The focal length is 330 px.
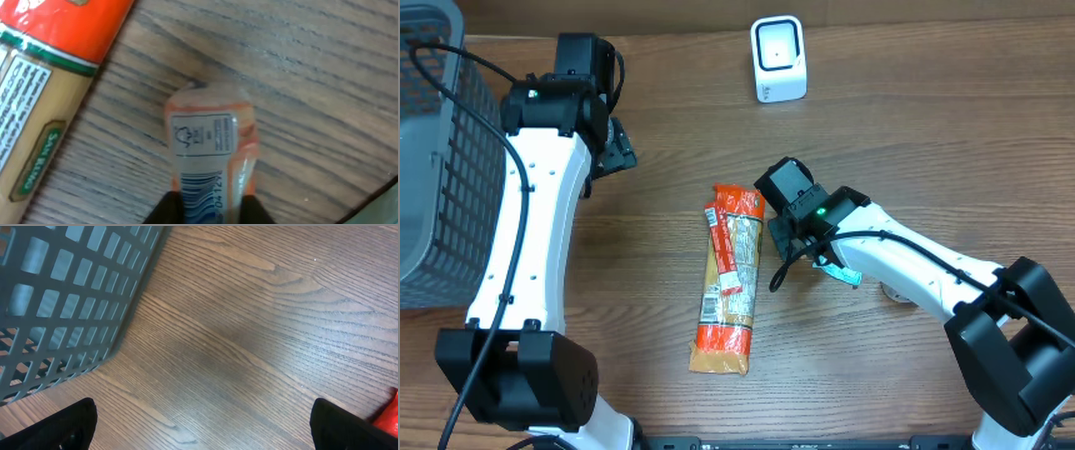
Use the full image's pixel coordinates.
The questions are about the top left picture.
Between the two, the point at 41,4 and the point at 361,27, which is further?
the point at 361,27

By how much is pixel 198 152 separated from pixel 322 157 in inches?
2.96

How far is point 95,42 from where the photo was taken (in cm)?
11.5

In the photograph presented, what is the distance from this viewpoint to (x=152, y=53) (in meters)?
0.135

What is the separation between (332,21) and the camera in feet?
0.437

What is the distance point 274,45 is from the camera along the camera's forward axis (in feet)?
0.441

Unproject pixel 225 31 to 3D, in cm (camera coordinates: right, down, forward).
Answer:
(1.1, -3.4, 13.4)

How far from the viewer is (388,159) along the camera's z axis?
140mm

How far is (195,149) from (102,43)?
0.058 metres

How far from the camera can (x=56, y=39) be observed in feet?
0.348

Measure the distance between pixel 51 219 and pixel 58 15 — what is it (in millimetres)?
88

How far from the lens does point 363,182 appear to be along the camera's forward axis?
14.1cm

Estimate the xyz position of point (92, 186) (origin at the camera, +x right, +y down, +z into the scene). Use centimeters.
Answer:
(-4.5, 3.1, 14.2)

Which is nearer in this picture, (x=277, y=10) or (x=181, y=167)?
(x=181, y=167)

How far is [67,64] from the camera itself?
11.1 cm

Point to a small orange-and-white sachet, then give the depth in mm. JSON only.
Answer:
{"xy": [209, 142], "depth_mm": 87}

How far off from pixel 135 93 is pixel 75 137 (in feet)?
0.102

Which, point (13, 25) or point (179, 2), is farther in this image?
point (179, 2)
